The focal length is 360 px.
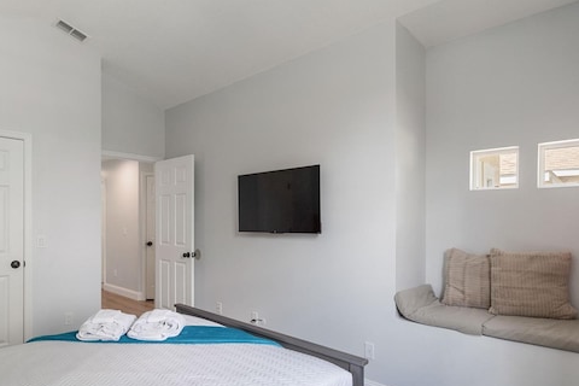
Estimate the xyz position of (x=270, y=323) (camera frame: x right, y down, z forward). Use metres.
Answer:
(-0.19, 1.27, 3.44)

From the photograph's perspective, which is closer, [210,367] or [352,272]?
[210,367]

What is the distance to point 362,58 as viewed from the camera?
2982 millimetres

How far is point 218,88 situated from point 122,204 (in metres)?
3.18

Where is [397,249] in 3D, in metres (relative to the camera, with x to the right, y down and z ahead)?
(0.77, 0.42, 2.72)

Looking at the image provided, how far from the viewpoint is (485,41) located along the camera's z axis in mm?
3014

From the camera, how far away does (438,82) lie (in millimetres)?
3214

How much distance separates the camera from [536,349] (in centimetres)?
216

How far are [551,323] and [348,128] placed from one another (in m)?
1.86

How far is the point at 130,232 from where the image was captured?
5798mm

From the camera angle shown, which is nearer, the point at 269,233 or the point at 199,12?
the point at 199,12

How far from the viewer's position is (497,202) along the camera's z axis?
287cm

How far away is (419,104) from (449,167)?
0.57 metres

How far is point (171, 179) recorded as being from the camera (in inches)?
167

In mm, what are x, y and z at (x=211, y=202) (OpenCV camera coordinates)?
(-902, 109, 4095)

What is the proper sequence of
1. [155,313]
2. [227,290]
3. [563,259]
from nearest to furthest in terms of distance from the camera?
[155,313]
[563,259]
[227,290]

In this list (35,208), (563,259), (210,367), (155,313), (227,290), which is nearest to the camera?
(210,367)

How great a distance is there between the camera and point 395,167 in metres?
2.77

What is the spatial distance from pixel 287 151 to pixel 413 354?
195 centimetres

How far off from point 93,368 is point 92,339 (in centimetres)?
44

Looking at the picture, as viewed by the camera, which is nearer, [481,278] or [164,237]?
[481,278]

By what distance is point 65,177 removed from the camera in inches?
126

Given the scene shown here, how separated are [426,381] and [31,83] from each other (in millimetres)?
3939
